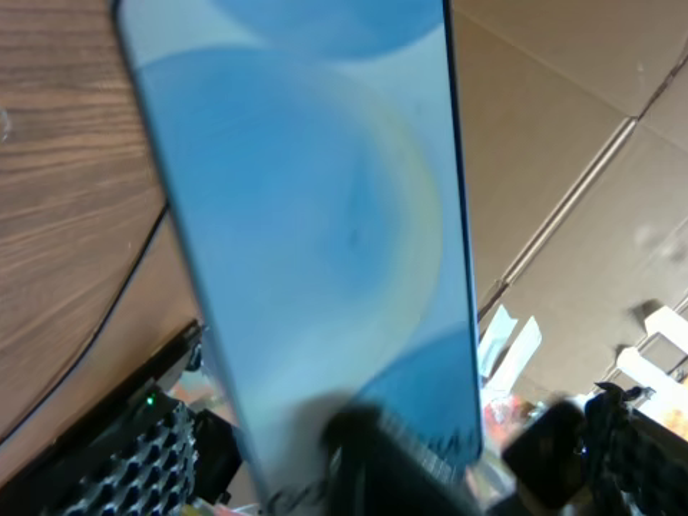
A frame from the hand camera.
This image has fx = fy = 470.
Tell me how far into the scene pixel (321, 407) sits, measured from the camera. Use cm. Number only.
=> 14.1
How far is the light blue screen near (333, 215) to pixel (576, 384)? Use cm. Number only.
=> 105.8
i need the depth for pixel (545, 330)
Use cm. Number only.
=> 97.1
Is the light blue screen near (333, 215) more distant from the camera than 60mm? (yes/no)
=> Yes
